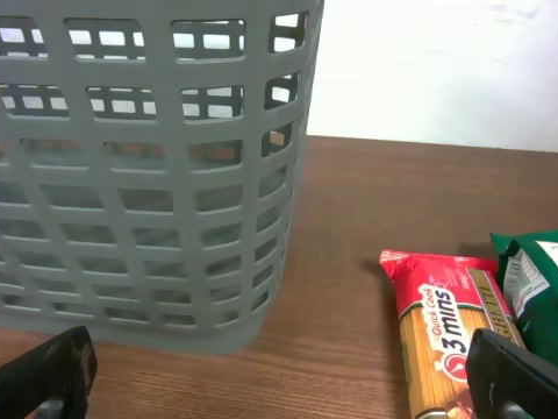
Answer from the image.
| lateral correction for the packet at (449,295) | 5 inches right |
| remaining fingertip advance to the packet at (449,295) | 6 inches |
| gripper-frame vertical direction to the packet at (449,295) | down |
